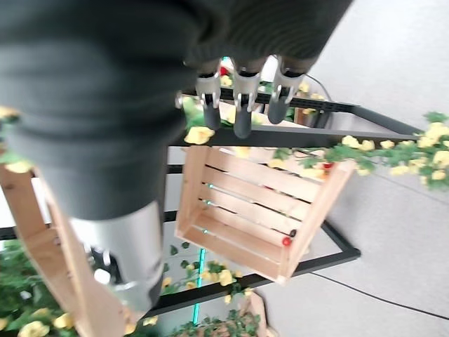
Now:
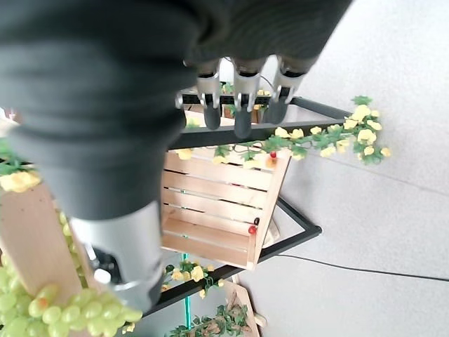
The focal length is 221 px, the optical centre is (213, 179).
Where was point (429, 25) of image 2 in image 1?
out of view
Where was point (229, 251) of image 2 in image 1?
[259, 260]
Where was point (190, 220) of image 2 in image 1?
[221, 220]
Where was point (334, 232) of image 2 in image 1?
[376, 258]
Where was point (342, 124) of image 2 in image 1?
[415, 141]
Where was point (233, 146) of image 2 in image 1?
[293, 150]
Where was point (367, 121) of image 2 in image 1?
[444, 142]
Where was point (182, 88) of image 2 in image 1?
on the gripper
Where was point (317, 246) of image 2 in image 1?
[353, 270]
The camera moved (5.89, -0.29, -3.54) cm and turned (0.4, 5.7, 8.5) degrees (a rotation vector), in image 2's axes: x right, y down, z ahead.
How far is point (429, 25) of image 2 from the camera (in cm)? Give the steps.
Match in image 1: out of view, so can't triangulate
Estimated depth ~ 57.7 cm
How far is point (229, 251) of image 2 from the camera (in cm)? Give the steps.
Match in image 1: (259, 260)
Lens distortion: small
Without the rotation = (259, 260) rotated by (-0.4, -5.7, -8.5) degrees = (248, 254)
Shift in x = 248 - 229 = 19 px
Pixels from centre = 248 - 213 = 35 px
Depth = (focal length * move right - pixels from centre * move ahead) / shift = (221 * 5.89 - 35 * (-3.54)) / 19 = (1301.69 - (-123.9)) / 19 = 1425.59 / 19 = 75.0 cm
